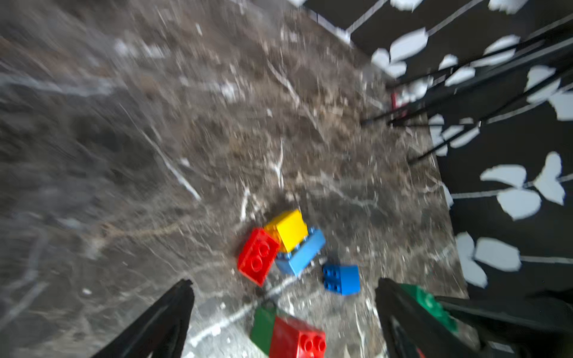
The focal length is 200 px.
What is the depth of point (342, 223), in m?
0.342
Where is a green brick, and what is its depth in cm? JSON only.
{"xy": [265, 313], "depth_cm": 21.4}
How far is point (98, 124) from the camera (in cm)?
18.6
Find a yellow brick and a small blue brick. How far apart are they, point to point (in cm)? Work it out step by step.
Yellow brick: pixel (287, 229), depth: about 23.9 cm
Small blue brick: pixel (291, 262), depth: about 23.2 cm
Offset in the image plane: about 3.5 cm
Depth offset = 23.9 - 23.2 = 0.7 cm
Total distance = sqrt(offset in the image plane^2 + depth offset^2) = sqrt(3.5^2 + 0.7^2) = 3.6 cm
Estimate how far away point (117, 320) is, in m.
0.165
